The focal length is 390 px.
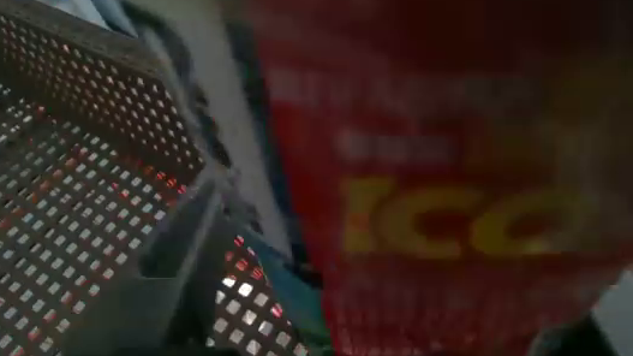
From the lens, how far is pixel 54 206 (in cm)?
26.6

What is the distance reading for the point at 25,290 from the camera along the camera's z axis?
0.236m

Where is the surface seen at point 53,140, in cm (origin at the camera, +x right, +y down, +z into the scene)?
(-19.5, -2.8, 29.7)

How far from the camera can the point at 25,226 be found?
25.9 centimetres

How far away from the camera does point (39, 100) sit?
0.312m

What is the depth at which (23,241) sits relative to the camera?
0.832 feet

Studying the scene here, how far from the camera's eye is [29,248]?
0.251 metres

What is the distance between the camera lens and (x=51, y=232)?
25.5cm

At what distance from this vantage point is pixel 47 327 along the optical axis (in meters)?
0.223

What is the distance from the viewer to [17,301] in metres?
0.233
